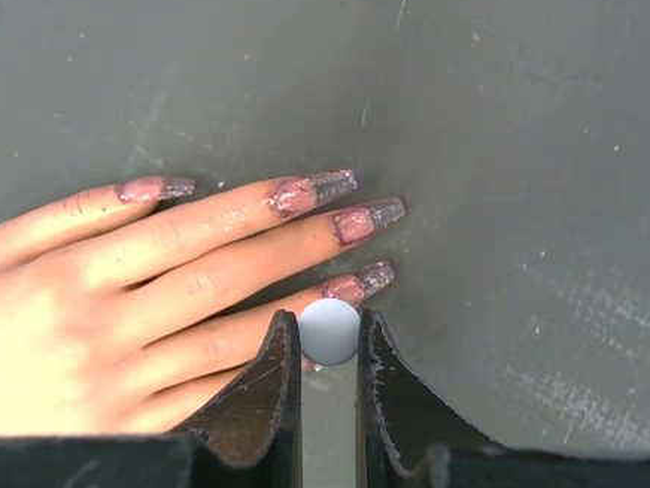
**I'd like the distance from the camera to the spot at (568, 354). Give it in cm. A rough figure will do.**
18 centimetres

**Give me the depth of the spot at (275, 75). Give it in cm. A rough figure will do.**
20 centimetres

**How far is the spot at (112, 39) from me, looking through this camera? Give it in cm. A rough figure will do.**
21 centimetres

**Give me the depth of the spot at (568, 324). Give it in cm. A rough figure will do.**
18 centimetres

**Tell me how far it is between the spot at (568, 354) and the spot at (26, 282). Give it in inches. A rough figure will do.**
7 inches

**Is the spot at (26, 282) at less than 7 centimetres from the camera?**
no

